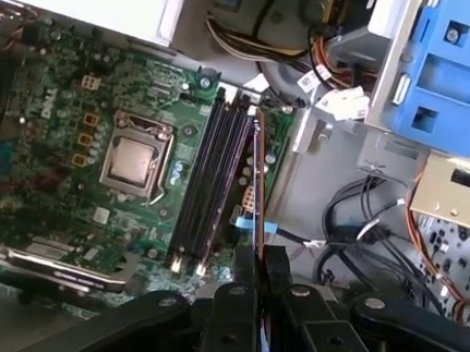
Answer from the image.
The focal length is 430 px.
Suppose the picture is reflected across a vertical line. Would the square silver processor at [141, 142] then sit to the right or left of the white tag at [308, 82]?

Right.

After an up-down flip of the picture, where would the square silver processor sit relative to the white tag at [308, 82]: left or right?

Left.

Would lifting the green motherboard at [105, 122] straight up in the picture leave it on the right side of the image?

No.

